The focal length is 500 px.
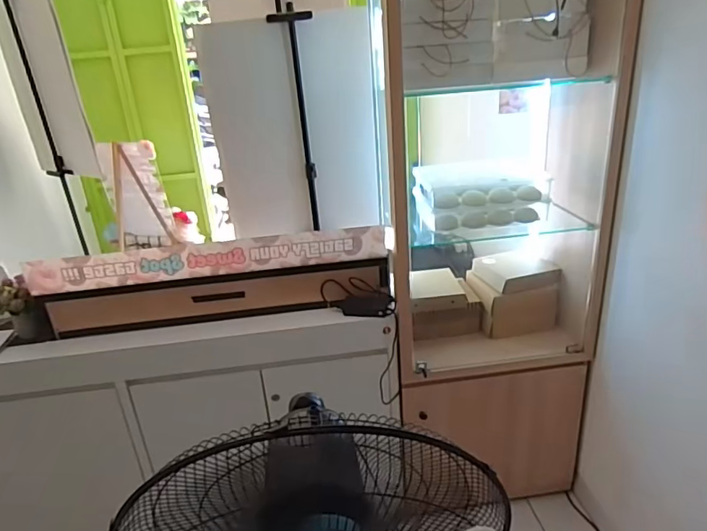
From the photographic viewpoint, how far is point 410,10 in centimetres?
120.9

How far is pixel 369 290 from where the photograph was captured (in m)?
1.465

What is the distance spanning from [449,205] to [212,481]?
1031 millimetres

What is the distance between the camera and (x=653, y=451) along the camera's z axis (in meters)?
1.360

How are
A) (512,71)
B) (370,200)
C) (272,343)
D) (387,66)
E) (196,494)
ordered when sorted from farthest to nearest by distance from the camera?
(370,200)
(272,343)
(512,71)
(387,66)
(196,494)

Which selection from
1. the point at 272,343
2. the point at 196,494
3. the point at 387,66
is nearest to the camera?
the point at 196,494

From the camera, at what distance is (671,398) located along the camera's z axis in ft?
4.219

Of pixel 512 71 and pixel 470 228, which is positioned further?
pixel 470 228

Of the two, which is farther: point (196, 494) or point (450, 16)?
point (450, 16)

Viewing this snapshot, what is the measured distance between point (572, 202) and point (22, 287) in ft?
5.191

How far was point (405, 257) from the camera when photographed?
52.66 inches

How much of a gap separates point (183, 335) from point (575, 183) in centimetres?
129.0

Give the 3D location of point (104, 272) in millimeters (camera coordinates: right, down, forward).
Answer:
(-684, 19, 1373)

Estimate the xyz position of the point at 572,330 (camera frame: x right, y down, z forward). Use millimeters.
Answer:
(703, 210, 1606)

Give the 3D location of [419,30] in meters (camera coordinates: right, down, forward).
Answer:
(0.163, -0.579, 1.231)

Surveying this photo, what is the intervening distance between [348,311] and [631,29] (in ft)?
3.310

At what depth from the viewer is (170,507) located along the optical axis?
0.613 meters

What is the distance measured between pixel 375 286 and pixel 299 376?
35.4 cm

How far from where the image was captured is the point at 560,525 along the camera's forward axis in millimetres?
1721

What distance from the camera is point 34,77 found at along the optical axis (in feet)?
7.557

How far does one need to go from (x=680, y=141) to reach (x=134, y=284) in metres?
1.450

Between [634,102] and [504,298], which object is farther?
[504,298]

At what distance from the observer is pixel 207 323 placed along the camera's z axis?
5.150 ft
